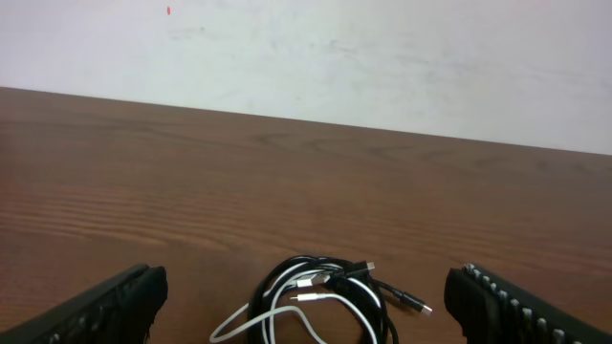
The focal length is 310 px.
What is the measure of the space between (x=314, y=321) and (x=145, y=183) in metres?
0.260

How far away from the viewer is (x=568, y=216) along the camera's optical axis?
17.73 inches

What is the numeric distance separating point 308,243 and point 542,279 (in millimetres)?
261

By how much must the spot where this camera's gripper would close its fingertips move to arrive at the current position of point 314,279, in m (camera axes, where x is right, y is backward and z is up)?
(0.006, -0.171, -0.058)

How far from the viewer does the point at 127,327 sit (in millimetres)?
81

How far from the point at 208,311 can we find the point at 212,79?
411mm

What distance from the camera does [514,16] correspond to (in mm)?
520

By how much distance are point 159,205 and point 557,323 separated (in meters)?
0.360

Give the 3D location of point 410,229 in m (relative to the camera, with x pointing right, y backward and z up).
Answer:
(0.125, -0.376, -0.069)

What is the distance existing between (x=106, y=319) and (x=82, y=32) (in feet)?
1.928

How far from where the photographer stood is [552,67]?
1.871 ft

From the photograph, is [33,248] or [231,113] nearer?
[33,248]

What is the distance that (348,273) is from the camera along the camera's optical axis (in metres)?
0.271

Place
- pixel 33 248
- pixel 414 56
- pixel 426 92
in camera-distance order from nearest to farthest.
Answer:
pixel 33 248, pixel 414 56, pixel 426 92

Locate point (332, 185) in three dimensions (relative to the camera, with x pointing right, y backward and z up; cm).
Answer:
(3.4, -43.1, -1.8)

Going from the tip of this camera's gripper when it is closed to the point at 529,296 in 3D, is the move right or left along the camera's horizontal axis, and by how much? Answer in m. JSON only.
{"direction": "right", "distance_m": 0.052}

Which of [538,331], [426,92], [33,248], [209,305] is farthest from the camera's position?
[426,92]

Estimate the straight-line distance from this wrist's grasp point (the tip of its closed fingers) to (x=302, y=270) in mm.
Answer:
183

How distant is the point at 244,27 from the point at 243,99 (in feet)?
0.403

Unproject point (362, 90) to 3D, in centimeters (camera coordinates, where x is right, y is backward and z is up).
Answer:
(10.1, -57.0, 15.1)

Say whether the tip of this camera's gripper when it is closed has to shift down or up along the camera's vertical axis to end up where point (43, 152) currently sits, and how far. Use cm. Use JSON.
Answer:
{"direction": "up", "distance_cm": 6.0}

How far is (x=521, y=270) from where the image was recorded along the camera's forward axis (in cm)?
34.4

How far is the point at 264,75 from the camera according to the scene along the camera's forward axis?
0.545 m

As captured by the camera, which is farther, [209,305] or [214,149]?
[214,149]

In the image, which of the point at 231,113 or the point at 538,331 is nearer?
the point at 538,331

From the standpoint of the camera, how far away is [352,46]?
528mm

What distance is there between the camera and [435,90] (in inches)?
22.79
